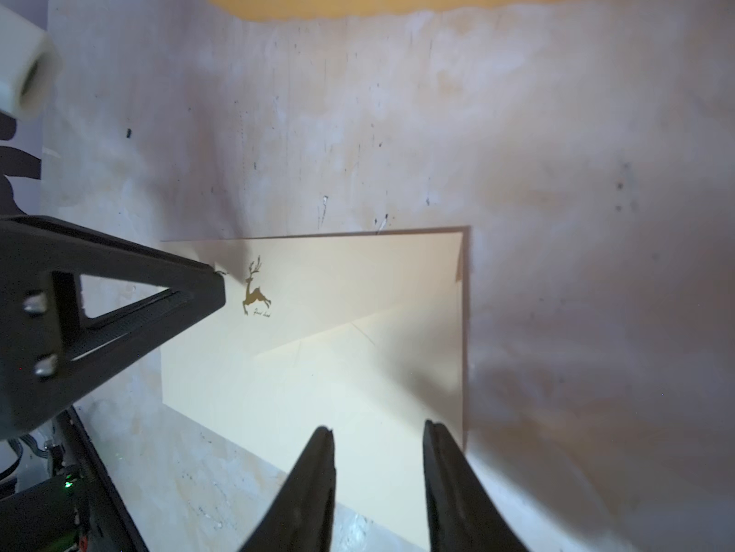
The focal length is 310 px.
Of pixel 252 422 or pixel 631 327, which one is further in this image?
pixel 252 422

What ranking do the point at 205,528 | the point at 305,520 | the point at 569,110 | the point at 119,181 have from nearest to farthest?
the point at 305,520, the point at 569,110, the point at 205,528, the point at 119,181

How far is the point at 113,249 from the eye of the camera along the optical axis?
0.413 ft

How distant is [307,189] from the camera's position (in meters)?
0.149

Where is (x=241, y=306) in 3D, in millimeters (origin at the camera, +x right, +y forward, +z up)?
(-73, 183, -16)

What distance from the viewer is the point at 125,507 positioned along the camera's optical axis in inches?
11.63

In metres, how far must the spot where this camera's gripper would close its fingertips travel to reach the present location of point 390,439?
0.038

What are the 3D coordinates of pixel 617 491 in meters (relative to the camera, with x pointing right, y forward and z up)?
(0.072, 0.088, -0.058)

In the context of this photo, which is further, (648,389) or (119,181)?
(119,181)

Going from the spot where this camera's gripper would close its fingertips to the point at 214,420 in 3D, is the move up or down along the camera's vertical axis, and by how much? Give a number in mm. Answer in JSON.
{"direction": "down", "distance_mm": 39}

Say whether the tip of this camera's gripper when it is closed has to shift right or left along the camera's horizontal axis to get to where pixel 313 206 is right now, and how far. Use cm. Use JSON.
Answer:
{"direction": "left", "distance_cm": 3.0}

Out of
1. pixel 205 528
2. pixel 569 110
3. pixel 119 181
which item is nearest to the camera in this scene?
pixel 569 110

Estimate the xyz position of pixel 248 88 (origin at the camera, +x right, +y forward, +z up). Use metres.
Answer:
(-0.065, 0.169, 0.096)

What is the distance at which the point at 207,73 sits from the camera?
0.626 feet

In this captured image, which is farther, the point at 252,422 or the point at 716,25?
the point at 252,422

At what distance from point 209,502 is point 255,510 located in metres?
0.051

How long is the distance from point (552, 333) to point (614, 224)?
0.034m

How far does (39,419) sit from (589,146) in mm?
201

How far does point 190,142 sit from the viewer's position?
206 millimetres

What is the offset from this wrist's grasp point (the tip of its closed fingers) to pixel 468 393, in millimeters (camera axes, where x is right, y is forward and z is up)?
(32, 14, 8)

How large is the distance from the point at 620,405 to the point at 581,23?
10.3 cm

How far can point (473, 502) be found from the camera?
0.212 feet

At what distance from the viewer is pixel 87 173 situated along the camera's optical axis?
31.5cm

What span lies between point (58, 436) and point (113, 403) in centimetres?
13.2

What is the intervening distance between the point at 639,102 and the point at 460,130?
4.9 cm

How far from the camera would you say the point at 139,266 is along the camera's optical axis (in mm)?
132

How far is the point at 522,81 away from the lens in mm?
94
